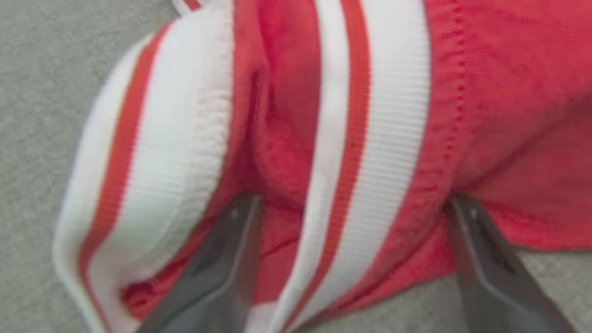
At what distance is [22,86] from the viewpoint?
0.498ft

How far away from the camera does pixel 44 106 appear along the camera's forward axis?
14.4 cm

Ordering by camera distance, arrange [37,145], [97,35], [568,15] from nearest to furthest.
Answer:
[568,15] < [37,145] < [97,35]

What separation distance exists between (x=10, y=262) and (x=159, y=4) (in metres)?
0.10

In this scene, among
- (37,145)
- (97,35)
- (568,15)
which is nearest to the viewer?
(568,15)

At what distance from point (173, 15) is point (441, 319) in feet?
0.42

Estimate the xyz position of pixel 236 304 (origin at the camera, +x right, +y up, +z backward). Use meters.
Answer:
(-0.009, -0.023, -0.081)

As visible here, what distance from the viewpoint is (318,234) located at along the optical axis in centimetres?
8.5

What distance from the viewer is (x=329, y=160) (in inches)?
3.31

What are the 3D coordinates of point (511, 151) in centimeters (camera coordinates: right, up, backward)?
(4.0, 0.3, -8.7)

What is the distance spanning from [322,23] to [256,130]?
0.075ft

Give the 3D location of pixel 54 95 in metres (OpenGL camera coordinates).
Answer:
(-0.067, 0.020, -0.147)

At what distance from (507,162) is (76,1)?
0.16 meters

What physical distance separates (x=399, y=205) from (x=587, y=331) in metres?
0.04

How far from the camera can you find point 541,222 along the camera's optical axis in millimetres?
96

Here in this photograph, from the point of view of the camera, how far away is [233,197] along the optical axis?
9.8 cm

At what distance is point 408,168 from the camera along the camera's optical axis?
0.276ft

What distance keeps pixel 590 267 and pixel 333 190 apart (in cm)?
5.9

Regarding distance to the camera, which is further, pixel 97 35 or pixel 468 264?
pixel 97 35

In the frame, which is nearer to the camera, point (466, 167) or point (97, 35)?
point (466, 167)

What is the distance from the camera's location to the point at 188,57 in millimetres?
90

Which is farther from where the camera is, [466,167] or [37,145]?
[37,145]

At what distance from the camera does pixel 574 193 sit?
0.09 metres
